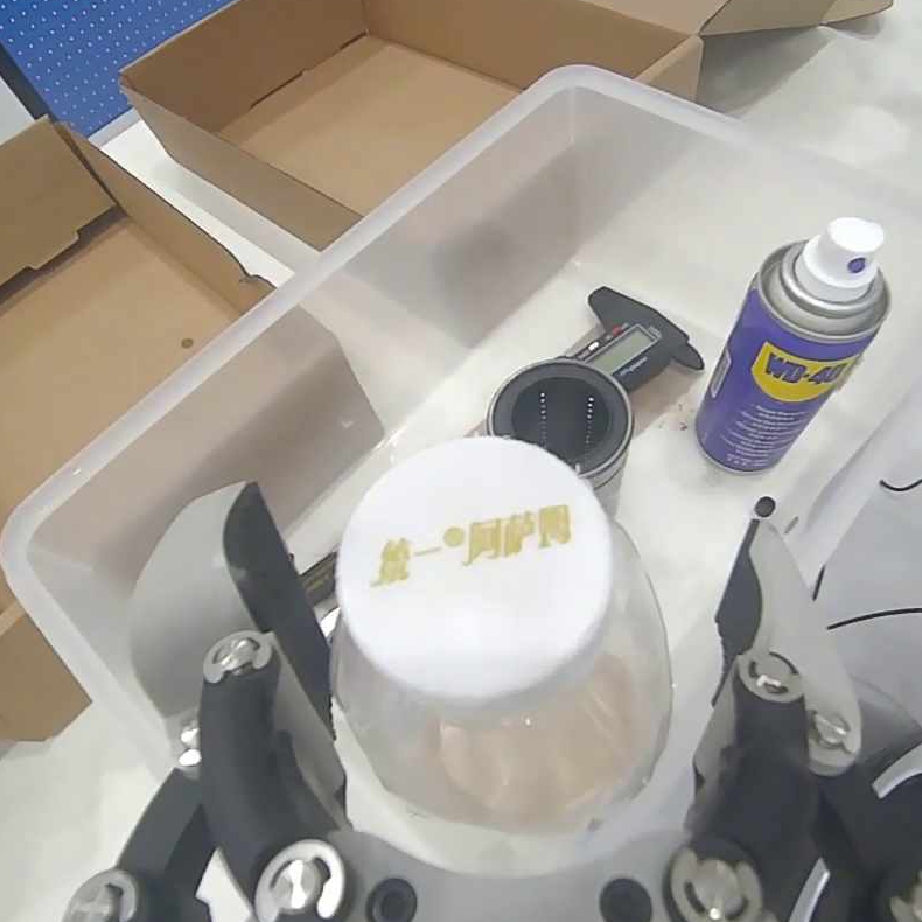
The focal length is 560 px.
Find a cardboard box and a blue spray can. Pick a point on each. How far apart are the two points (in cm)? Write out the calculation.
Cardboard box: pixel (319, 90), depth ≈ 43.0 cm
Blue spray can: pixel (817, 300), depth ≈ 16.8 cm
Offset across the image ≈ 36.5 cm
Depth offset = 43.0 − 16.8 = 26.2 cm
Distance = √(offset across the image² + depth offset²) = √(36.5² + 26.2²) = 44.9 cm
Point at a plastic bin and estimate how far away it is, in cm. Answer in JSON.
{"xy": [594, 180], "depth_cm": 27.0}
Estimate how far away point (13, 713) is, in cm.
21.2
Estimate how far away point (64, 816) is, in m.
0.22
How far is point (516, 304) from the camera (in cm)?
30.9
